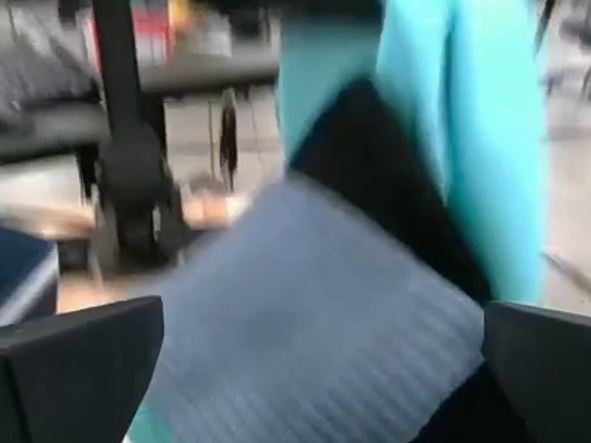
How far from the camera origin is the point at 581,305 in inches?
78.83

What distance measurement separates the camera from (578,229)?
2542 mm

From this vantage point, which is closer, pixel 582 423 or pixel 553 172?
pixel 582 423

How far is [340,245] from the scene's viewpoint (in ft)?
0.454

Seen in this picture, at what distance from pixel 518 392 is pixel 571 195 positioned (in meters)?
3.203

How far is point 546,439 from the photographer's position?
84mm

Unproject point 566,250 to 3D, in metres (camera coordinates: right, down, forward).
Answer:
(1.330, 0.143, 2.370)

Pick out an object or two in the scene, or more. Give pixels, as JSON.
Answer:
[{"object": "grey cloth", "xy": [308, 338]}]

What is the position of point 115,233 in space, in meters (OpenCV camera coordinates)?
(-0.241, 0.017, 0.623)

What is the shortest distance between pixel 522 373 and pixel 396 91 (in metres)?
0.080

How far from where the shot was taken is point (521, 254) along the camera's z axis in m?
0.132

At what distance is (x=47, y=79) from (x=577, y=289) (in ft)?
7.085

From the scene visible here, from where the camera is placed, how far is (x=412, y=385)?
12.4 centimetres

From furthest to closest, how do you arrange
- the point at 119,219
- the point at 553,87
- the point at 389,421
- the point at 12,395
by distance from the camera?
the point at 553,87
the point at 119,219
the point at 389,421
the point at 12,395

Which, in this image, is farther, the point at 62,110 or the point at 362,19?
the point at 62,110

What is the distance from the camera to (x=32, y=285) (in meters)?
0.408

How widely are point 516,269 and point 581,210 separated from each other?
9.874ft

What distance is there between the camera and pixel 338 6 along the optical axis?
0.149 metres
